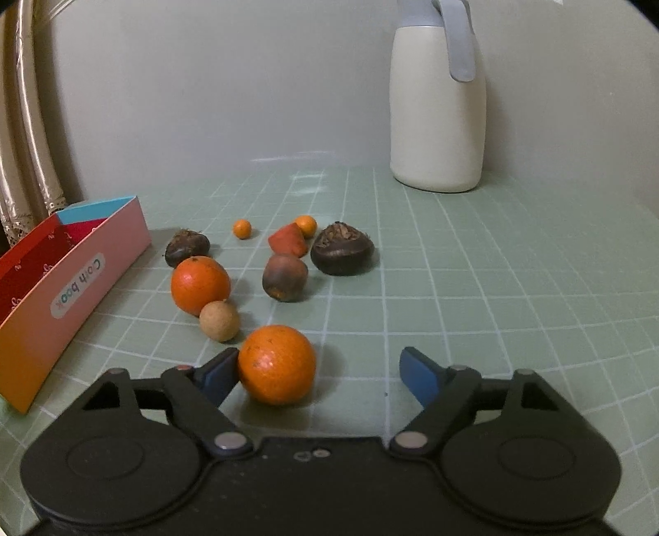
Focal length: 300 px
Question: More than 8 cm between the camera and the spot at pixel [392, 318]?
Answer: Yes.

